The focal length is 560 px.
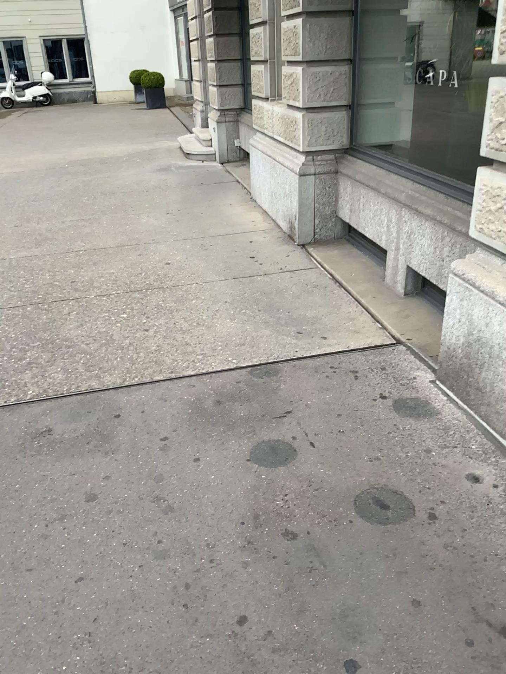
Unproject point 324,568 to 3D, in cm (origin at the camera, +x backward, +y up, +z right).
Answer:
(-166, -71, 21)

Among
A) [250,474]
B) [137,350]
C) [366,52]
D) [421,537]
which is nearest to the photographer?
[421,537]

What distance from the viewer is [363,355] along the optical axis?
2.89 m

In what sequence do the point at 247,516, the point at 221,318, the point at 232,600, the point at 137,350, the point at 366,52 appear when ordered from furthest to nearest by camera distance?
the point at 366,52 > the point at 221,318 > the point at 137,350 > the point at 247,516 > the point at 232,600

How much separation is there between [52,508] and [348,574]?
1.05 meters

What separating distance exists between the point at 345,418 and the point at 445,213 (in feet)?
4.63

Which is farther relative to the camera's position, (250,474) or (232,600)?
(250,474)

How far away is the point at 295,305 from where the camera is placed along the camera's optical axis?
351 centimetres

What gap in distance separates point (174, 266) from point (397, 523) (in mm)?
2930

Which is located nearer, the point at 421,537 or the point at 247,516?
the point at 421,537

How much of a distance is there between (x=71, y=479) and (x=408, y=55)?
12.8 ft

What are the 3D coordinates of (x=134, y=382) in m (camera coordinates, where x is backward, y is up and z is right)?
(-2.82, -0.26, -0.59)

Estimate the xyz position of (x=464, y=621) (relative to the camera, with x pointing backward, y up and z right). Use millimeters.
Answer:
(-1476, -765, 555)

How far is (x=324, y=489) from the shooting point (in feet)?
6.49

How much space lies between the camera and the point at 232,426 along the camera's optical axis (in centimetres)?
238

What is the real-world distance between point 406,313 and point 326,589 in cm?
203

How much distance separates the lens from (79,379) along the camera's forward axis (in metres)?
2.89

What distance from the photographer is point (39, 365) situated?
3.06m

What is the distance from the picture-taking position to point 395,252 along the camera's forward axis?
11.9 feet

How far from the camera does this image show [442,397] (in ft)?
8.04

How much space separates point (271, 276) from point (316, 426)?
181 centimetres

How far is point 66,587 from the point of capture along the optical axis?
1.66 meters

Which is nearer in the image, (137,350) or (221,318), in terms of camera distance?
(137,350)
